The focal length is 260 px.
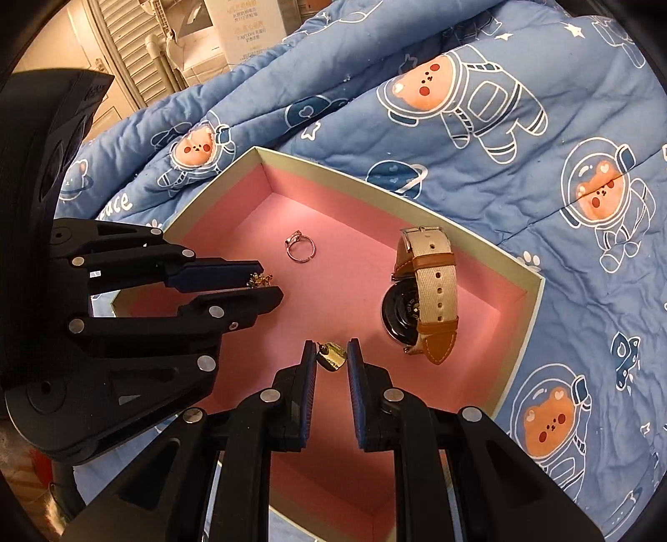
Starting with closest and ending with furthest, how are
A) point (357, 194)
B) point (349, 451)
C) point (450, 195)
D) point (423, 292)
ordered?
point (423, 292) < point (349, 451) < point (357, 194) < point (450, 195)

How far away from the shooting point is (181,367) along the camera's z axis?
7.2 centimetres

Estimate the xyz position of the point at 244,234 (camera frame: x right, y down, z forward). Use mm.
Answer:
(-67, -35, 184)

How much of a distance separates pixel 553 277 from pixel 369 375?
0.517 ft

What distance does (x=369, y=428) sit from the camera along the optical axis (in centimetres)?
6.4

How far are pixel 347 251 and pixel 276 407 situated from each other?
116mm

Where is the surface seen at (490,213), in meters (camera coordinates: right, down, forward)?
(0.115, -0.049, 0.158)

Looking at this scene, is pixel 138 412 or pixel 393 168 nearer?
pixel 138 412

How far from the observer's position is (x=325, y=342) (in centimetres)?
14.4

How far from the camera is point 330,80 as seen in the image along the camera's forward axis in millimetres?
150

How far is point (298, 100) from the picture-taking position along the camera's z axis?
0.532 feet

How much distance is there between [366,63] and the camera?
0.141m

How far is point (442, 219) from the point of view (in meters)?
0.113

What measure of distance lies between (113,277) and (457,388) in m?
0.189

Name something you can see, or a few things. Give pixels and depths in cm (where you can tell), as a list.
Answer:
- dark star-shaped earring [261,280]: 15.1 cm
- pink-lined box [530,308]: 9.3 cm
- slatted door [124,70]
- small gold earring [332,356]: 13.1 cm
- silver ring [299,247]
- tan strap [421,300]: 9.6 cm

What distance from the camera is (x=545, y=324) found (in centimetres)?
12.5

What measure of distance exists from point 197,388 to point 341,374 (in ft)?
0.268

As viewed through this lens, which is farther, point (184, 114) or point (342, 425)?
point (184, 114)
